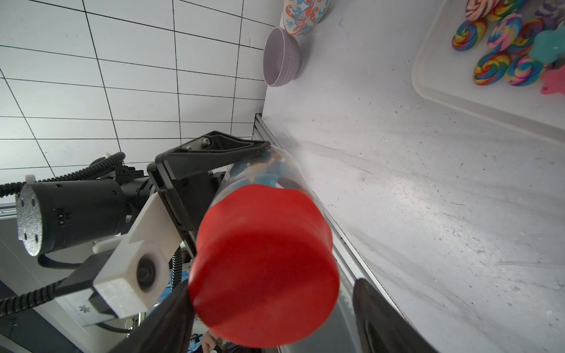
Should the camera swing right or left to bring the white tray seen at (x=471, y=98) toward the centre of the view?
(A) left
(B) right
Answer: (B) right
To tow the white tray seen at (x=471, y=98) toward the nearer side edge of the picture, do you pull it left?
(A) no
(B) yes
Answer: (A) no
